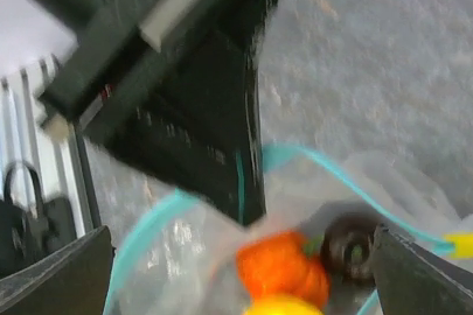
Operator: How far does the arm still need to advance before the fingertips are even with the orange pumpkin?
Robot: about 9.1 cm
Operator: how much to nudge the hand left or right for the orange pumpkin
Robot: right 2.3 cm
